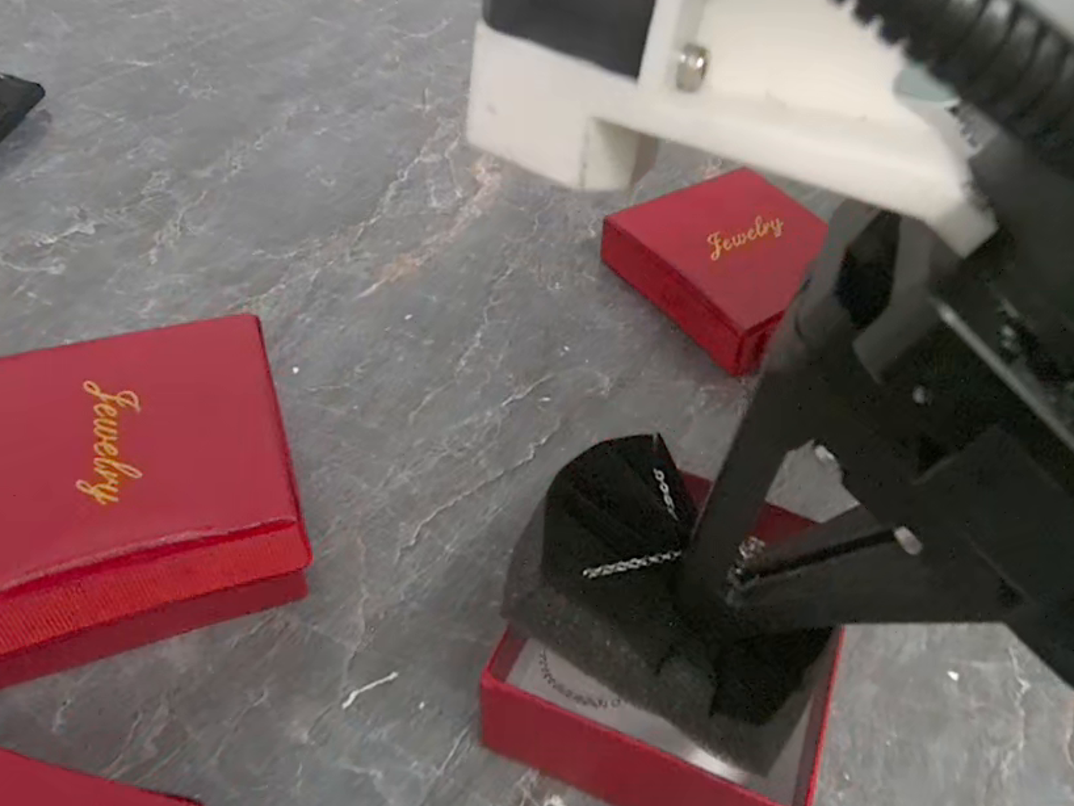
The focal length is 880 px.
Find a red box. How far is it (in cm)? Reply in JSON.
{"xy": [96, 486], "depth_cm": 22.5}
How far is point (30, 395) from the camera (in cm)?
24.3
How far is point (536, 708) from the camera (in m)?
0.21
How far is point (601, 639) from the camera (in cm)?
19.2
